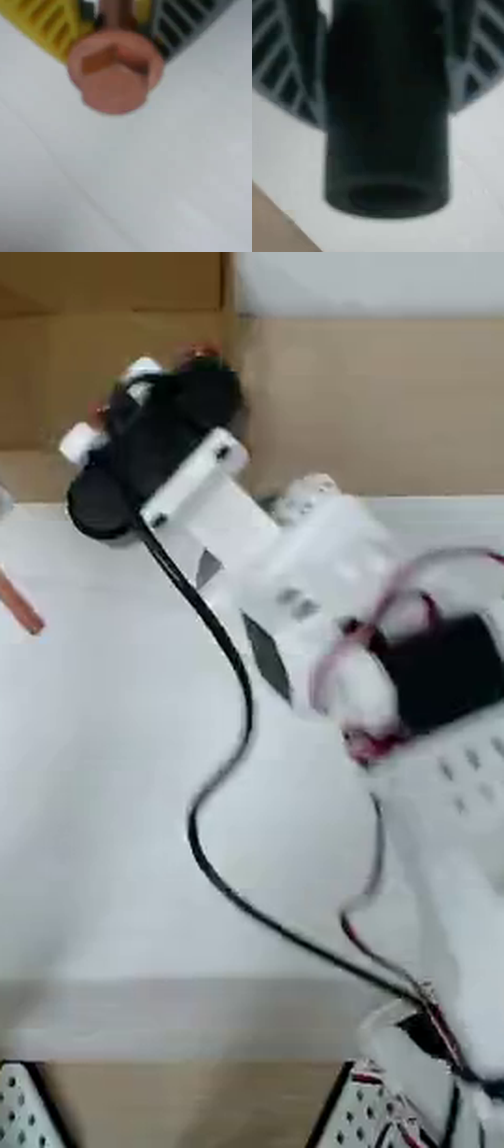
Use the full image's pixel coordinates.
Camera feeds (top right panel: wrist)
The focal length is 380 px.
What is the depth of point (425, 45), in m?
0.061
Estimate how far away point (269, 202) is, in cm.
29.3
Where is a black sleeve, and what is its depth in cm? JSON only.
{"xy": [387, 149], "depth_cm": 5.8}
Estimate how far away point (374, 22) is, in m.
0.061
